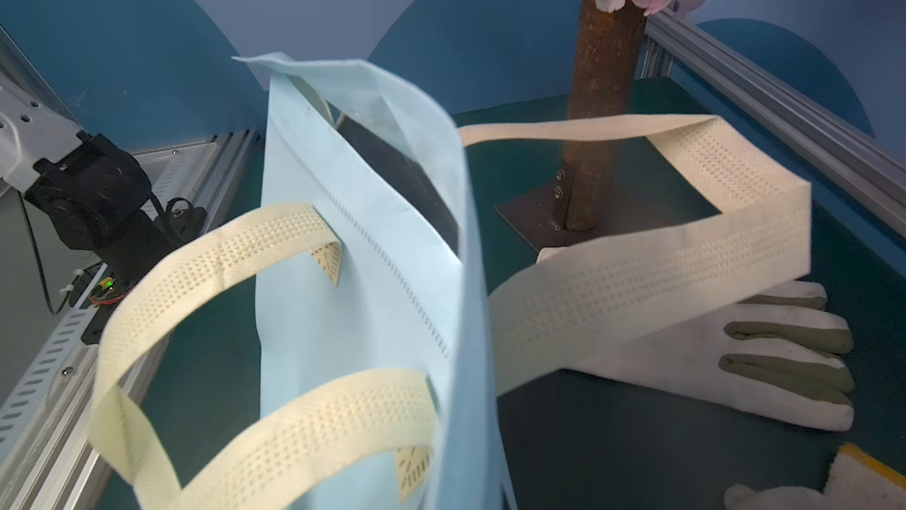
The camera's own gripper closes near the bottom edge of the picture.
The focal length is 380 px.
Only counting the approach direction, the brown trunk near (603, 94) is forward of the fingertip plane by 11.5 in.
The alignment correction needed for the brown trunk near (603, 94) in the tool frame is 5.1 in to the right and 2.5 in up.
